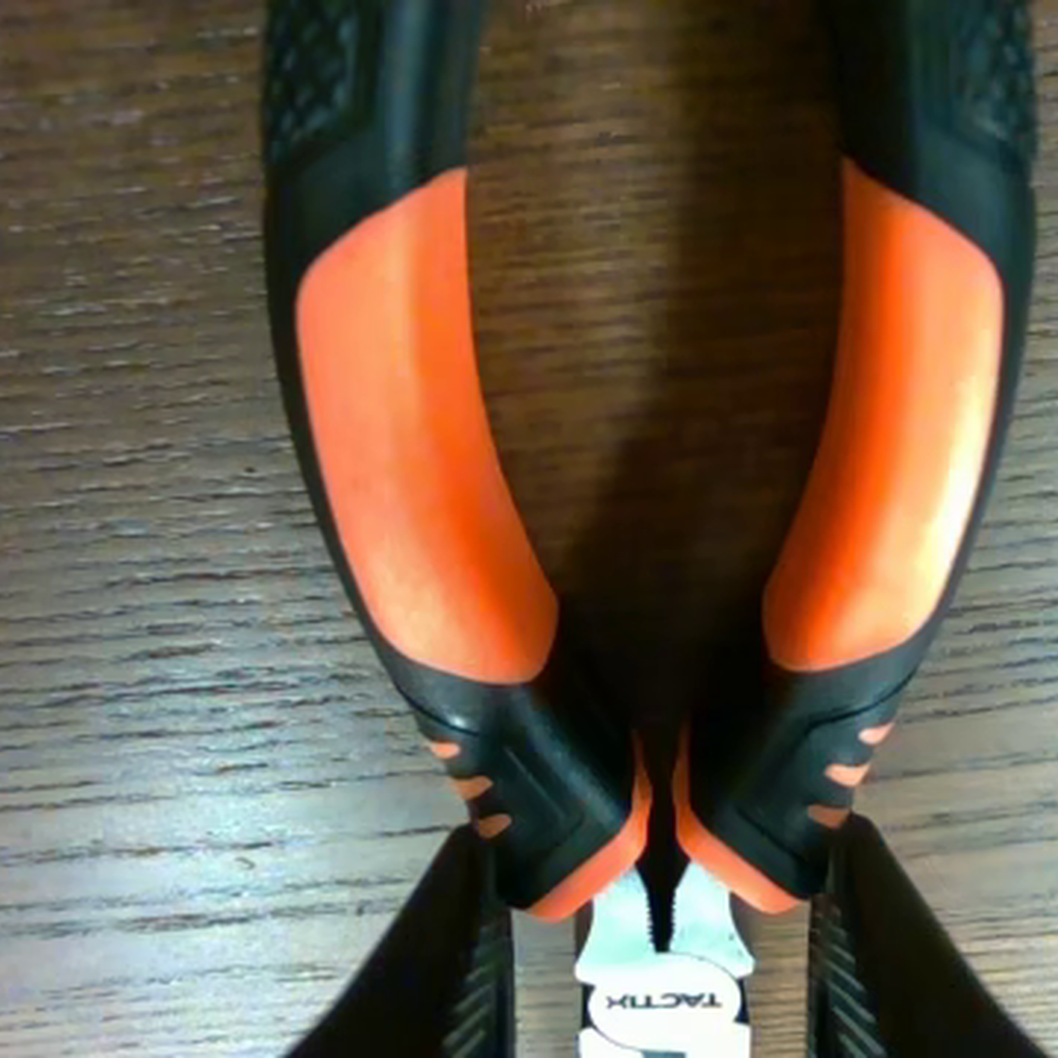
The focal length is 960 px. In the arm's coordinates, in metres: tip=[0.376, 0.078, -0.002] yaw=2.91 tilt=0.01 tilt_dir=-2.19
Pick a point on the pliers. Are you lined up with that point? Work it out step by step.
Pliers: at (368, 60)
Spot straight below the gripper: (661, 831)
Error right in the image ≈ -0.018 m
Error up in the image ≈ 0.073 m
Image right, in the arm's axes = (cos(yaw), sin(yaw)) = (cos(2.91), sin(2.91)) = (-0.973, 0.230)
Image up, in the arm's axes = (-sin(yaw), cos(yaw)) = (-0.230, -0.973)
Move = error right × image right + error up × image up = -0.018 × (-0.973, 0.230) + 0.073 × (-0.230, -0.973) = (0.001, -0.075) m
New position = tip + move = (0.376, 0.078) + (0.001, -0.075) = (0.377, 0.003) m
Length of the move = √(0.001² + (-0.075)²) = 0.075 m
Lined up (within 0.02 m)? 0.075 ≥ 0.02, so no
